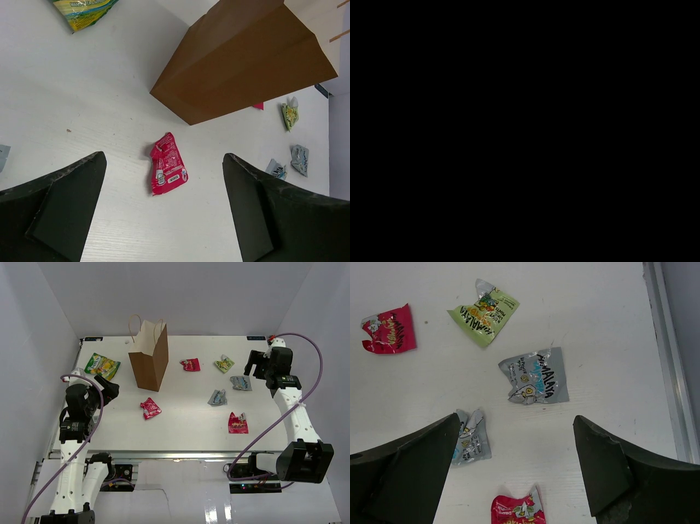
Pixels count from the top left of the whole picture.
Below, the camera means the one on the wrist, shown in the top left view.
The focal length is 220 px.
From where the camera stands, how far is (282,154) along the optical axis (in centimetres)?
62.0

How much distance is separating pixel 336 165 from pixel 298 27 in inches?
31.52

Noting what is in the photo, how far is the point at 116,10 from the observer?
1.320ft

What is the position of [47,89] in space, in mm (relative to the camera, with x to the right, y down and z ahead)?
(-186, -66, 321)

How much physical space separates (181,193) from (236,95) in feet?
0.700

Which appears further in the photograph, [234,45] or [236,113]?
[236,113]

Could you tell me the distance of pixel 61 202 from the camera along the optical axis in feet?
0.303

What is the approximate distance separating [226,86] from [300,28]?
0.123m

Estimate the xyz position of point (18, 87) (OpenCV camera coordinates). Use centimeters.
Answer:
(-21.6, -6.5, 30.1)

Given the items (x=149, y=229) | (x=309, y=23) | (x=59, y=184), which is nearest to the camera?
(x=59, y=184)

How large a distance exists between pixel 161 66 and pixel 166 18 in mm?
116

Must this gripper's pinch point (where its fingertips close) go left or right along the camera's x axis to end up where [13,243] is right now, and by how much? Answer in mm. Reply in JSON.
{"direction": "left", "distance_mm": 45}

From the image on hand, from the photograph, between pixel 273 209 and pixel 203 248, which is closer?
pixel 273 209

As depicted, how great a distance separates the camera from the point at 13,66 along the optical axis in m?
0.302

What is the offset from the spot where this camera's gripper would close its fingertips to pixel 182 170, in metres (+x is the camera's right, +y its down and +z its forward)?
(0.029, 0.057, 0.273)

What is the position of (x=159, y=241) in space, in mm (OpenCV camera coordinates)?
(-19, 194, 381)

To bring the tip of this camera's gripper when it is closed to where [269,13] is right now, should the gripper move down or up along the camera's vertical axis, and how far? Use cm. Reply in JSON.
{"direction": "up", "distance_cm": 13.5}

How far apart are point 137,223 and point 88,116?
0.199 metres

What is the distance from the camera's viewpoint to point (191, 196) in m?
0.432

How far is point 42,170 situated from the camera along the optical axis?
30.2cm

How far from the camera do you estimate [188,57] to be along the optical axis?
0.345 m

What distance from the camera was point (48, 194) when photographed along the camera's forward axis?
8.3 centimetres

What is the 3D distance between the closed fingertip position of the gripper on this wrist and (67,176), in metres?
0.067

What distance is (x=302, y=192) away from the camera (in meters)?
0.080

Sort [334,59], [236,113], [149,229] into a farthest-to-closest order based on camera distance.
[236,113]
[149,229]
[334,59]

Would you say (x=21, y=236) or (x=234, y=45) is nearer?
(x=21, y=236)

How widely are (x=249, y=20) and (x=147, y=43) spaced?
24.1 centimetres
